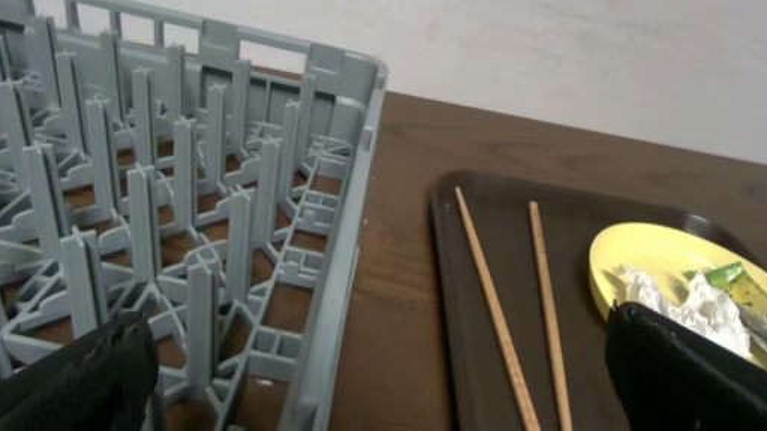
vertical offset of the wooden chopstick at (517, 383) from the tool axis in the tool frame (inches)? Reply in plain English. The wooden chopstick at (517, 383) is 6.6 inches down.
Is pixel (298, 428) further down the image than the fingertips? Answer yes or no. Yes.
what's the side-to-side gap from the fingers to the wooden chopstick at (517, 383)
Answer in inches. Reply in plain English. Estimate: 3.4 inches to the right.
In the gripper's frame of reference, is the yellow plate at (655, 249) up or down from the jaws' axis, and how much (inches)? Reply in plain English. Move the gripper 7.1 inches down.
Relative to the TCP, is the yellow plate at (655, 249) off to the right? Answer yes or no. yes
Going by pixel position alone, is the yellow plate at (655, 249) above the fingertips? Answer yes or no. Yes.
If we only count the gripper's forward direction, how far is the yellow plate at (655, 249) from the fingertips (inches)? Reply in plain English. Estimated 10.8 inches.
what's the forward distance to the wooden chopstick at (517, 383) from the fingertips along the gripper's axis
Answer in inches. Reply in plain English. About 5.0 inches.
